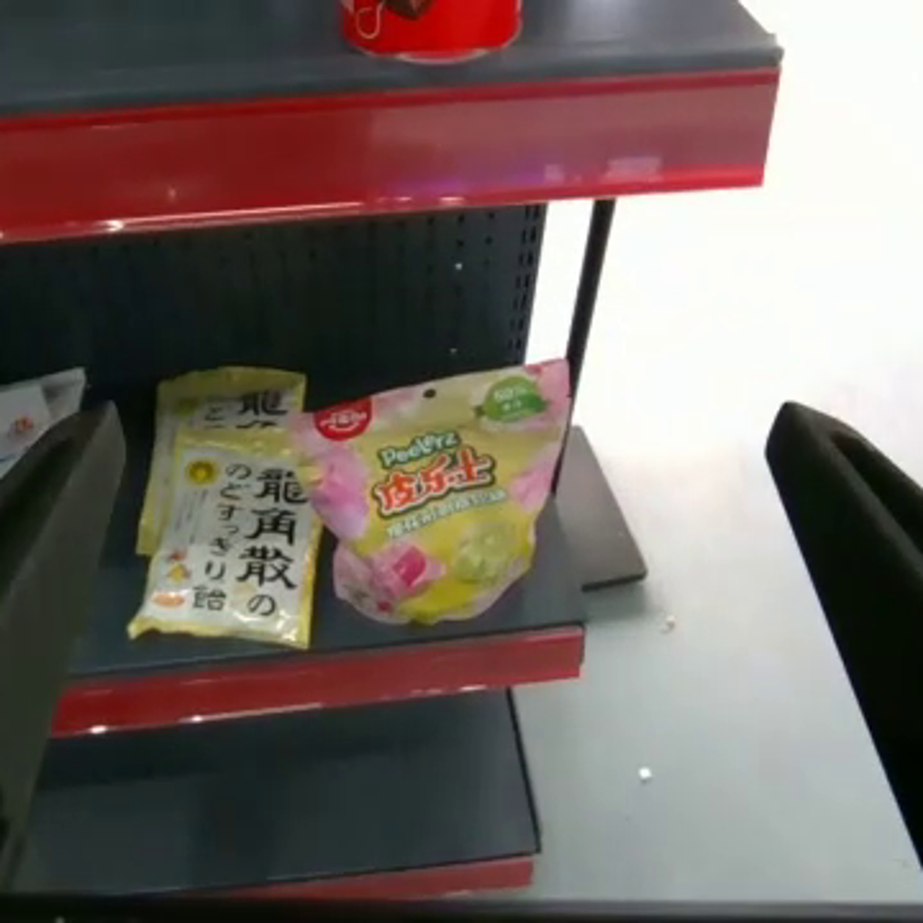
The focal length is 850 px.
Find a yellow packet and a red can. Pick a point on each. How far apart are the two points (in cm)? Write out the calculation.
Yellow packet: at (234, 562), depth ~ 63.8 cm
Red can: at (439, 42), depth ~ 28.1 cm
Difference across the image ~ 25.1 cm
Depth difference = 63.8 - 28.1 = 35.7 cm
Total distance = sqrt(difference across the image**2 + depth difference**2) = sqrt(25.1**2 + 35.7**2) = 43.6 cm
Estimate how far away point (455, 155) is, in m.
0.293
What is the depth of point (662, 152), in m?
0.303
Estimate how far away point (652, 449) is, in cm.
138.4
